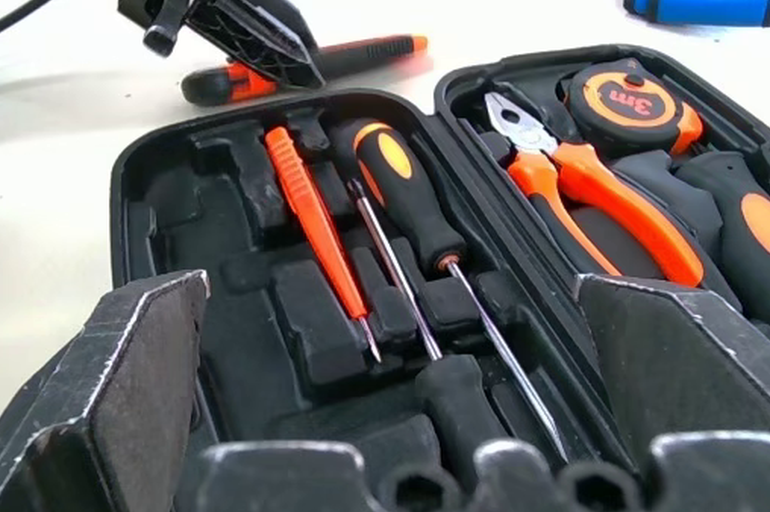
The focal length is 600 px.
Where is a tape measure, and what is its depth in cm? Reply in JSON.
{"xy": [625, 112], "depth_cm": 22.3}
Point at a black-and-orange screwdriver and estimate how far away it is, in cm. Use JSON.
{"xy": [228, 85], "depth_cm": 27.2}
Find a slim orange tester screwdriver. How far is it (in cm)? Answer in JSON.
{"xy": [302, 193], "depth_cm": 19.2}
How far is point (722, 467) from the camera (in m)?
0.051
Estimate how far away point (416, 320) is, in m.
0.163
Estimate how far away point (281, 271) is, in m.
0.176
